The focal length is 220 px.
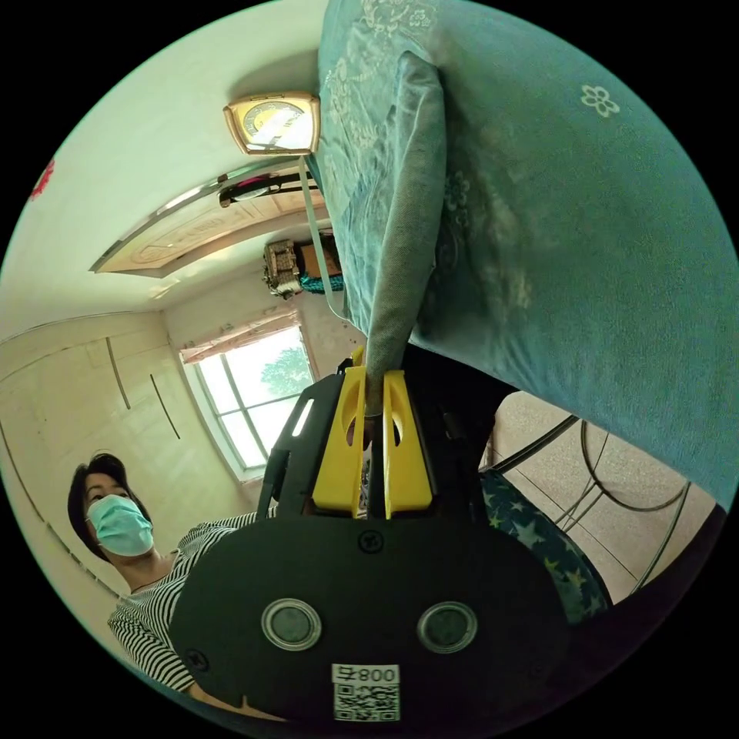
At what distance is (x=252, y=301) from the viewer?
2.937 m

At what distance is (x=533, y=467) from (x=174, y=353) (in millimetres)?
4770

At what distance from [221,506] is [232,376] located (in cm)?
240.7

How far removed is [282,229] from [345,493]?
2500mm

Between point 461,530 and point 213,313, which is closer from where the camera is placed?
point 461,530

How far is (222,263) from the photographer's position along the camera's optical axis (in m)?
2.182

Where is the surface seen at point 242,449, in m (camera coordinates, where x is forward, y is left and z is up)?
(3.846, 2.586, -1.531)

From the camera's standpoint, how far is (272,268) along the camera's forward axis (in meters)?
2.159

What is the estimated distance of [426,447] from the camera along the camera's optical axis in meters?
0.075

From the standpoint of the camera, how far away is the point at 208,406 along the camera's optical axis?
133.80 inches

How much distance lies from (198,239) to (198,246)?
0.271 m

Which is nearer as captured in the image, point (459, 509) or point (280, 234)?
point (459, 509)

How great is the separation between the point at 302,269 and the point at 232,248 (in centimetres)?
85.1

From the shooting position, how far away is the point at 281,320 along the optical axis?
10.231ft

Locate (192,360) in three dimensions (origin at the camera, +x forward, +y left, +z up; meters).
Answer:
(2.988, 3.049, 0.236)

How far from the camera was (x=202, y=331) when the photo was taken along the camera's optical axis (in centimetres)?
290.5

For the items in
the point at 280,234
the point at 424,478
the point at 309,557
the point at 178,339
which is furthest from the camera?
the point at 178,339

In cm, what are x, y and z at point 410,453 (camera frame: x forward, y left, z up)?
(7.4, -1.5, -2.8)

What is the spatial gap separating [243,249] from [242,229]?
1.130 feet

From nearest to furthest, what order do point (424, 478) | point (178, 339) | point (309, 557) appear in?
1. point (309, 557)
2. point (424, 478)
3. point (178, 339)

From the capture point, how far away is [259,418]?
12.555 feet

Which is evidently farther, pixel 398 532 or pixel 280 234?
pixel 280 234

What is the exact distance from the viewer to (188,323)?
2808mm
